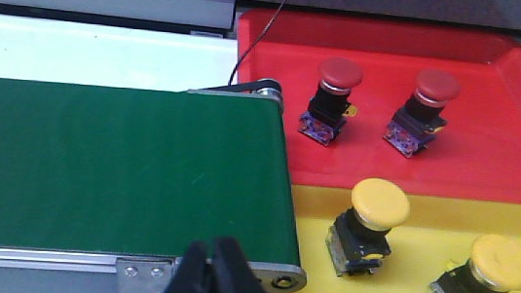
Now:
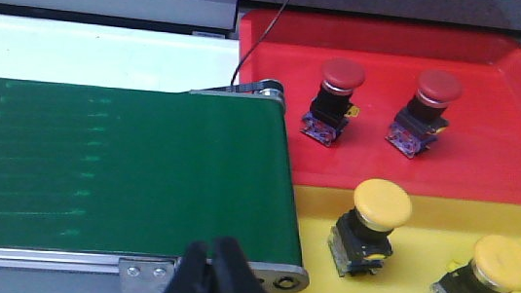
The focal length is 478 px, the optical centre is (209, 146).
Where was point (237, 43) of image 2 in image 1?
[235, 42]
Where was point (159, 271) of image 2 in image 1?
[156, 271]
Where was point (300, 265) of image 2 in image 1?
[298, 264]
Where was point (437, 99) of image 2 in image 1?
[435, 99]
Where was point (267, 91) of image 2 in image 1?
[265, 91]
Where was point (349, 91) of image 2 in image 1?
[347, 90]
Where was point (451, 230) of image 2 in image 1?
[449, 229]
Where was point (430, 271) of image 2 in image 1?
[428, 270]
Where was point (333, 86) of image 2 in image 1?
[331, 85]
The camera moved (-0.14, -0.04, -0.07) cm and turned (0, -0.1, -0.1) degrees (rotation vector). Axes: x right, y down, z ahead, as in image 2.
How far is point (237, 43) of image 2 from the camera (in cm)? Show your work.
Same point in image 1: (235, 42)
Lens distortion: small
Without the rotation = (235, 42) rotated by (0, 0.1, 0.1) degrees = (236, 42)
Disparity in x = 236 - 237 = -1 px, too small to triangulate
Depth ≈ 55.9 cm
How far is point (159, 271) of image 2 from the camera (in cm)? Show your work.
Same point in image 1: (156, 271)
Lens distortion: small
Without the rotation = (156, 271) rotated by (0, 0.1, 0.1) degrees = (157, 271)
Disparity in x = 157 - 159 = -2 px, too small to triangulate
Depth ≈ 28.7 cm
